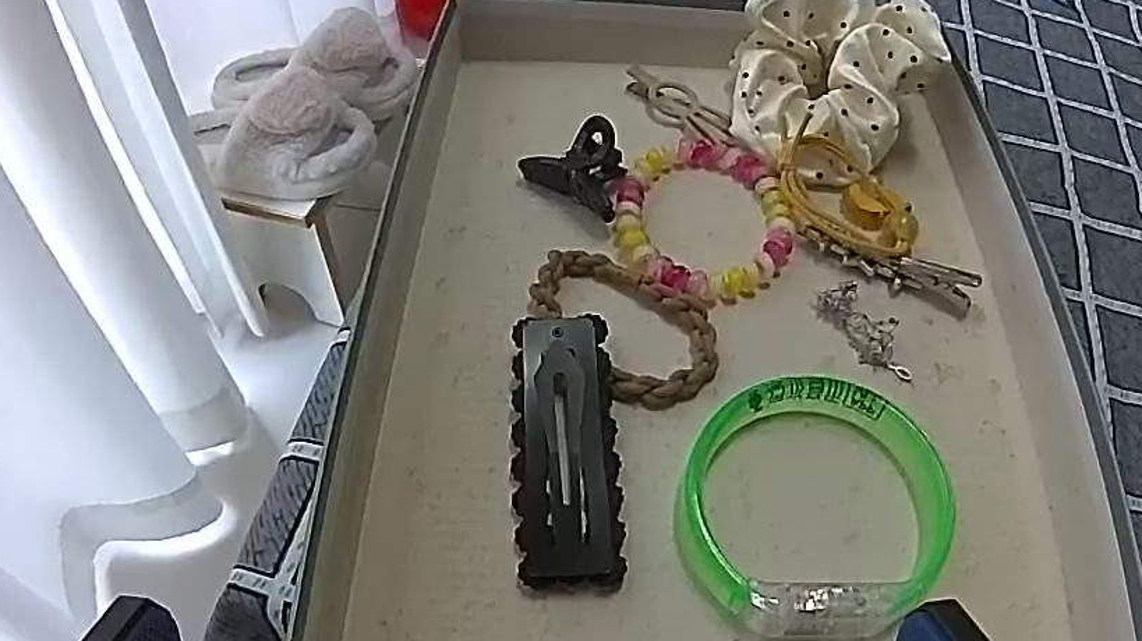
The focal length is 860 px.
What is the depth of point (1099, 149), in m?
0.323
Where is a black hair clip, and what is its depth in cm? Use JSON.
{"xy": [562, 369], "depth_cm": 24.5}
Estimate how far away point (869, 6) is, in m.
0.303
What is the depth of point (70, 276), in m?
0.613
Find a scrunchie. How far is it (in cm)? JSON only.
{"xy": [824, 62], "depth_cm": 31.4}
